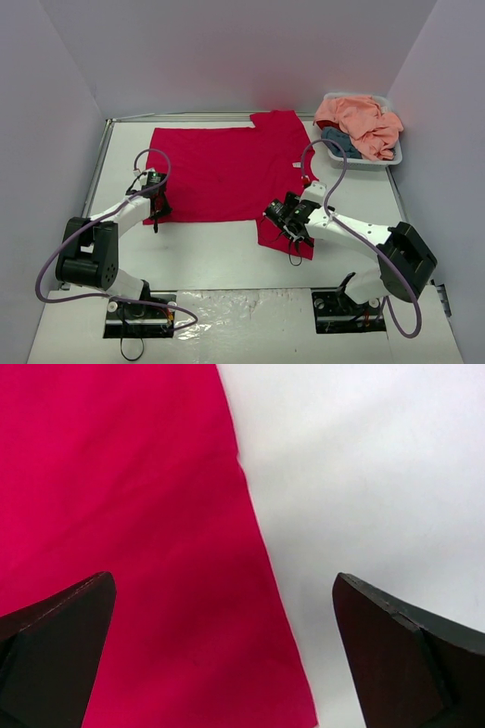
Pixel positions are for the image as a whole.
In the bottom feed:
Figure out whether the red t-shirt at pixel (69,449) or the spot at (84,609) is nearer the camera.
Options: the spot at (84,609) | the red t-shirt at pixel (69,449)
the spot at (84,609)
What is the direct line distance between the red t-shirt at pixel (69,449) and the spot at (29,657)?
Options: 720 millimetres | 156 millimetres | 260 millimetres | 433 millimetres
156 millimetres
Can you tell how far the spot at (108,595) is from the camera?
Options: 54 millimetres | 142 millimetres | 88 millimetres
142 millimetres
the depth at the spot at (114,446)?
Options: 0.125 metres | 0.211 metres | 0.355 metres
0.211 metres
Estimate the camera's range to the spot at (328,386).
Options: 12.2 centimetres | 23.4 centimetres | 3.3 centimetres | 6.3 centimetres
23.4 centimetres
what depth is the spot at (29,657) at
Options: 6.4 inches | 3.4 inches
3.4 inches
